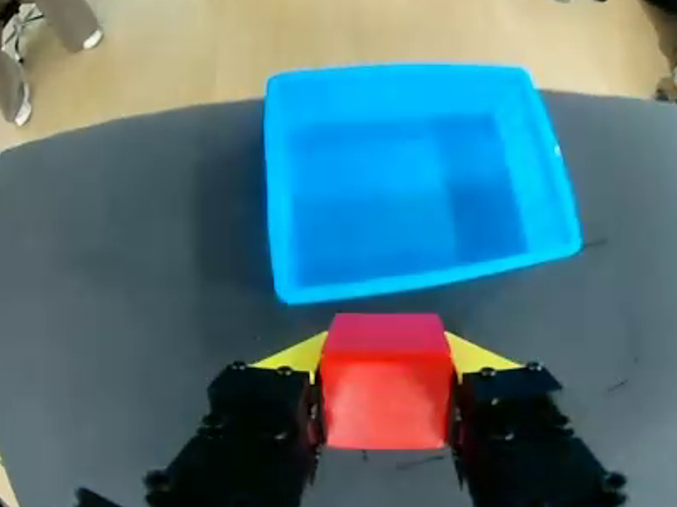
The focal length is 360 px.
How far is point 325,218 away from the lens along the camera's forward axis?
0.981 feet

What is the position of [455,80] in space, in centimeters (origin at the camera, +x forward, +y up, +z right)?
(26.0, 14.2, 9.5)

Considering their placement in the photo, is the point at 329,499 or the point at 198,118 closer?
the point at 329,499

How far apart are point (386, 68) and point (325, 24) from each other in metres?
1.180

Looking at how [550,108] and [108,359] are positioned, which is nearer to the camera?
[108,359]

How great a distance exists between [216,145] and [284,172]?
0.103 m

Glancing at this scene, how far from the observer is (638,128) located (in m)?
0.326

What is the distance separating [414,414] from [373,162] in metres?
0.247

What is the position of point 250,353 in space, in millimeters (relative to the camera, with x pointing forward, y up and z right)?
(284, -83, -73)

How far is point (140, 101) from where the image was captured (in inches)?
44.42

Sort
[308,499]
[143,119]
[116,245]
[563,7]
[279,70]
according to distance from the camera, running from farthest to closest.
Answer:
1. [563,7]
2. [279,70]
3. [143,119]
4. [116,245]
5. [308,499]

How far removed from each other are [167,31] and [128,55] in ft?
0.656

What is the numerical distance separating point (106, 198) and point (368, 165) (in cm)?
26.1

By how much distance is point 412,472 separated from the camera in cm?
26.9

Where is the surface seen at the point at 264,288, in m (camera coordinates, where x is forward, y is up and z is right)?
(0.295, -0.030, -0.062)

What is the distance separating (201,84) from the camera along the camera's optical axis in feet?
3.718

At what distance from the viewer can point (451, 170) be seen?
1.010ft

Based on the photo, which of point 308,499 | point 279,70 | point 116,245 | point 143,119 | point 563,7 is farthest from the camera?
point 563,7

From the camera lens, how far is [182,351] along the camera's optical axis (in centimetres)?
28.1

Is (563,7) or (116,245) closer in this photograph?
(116,245)

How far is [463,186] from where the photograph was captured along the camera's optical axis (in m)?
0.306

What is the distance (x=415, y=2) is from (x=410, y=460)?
1.554 m

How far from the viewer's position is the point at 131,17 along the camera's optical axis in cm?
119.6
